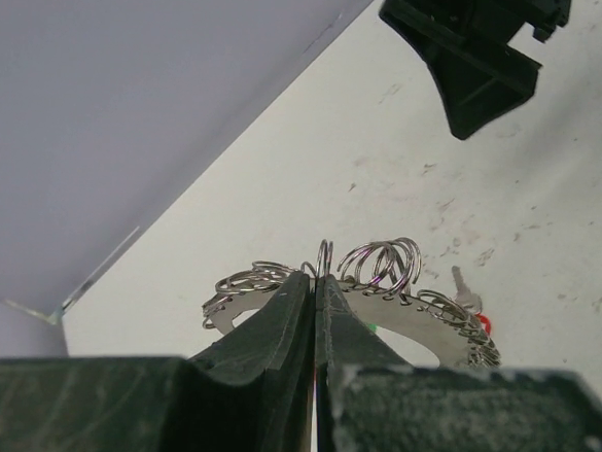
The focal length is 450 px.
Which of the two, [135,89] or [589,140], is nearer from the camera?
[589,140]

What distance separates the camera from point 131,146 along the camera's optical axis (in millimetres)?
710

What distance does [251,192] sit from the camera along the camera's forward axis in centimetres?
64.9

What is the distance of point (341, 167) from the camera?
1.877ft

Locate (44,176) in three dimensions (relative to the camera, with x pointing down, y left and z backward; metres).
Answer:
(-0.072, 0.372, -0.670)

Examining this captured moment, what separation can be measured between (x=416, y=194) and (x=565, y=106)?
174 millimetres

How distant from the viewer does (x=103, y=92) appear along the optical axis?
651 mm

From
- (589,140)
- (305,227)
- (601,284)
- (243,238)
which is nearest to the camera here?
(601,284)

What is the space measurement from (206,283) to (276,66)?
399mm

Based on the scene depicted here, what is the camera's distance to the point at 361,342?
8.5cm

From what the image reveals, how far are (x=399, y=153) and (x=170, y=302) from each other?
1.187 ft

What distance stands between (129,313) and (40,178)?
235 mm

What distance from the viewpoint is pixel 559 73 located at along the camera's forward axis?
1.512ft

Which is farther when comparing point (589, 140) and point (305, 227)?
point (305, 227)

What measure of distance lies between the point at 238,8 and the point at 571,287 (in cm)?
60.2

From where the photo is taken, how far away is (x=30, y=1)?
560 mm

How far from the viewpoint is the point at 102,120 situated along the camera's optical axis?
2.203 feet

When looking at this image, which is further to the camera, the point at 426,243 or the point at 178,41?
the point at 178,41

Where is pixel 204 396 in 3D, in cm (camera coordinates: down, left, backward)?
(1.6, 0.9, -4.2)

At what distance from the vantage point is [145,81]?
2.209ft

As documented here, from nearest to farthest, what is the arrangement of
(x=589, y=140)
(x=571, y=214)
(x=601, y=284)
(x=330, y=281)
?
1. (x=330, y=281)
2. (x=601, y=284)
3. (x=571, y=214)
4. (x=589, y=140)

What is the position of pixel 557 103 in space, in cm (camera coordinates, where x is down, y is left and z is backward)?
(-12.7, -26.5, -44.3)

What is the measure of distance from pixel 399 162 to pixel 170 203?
418mm
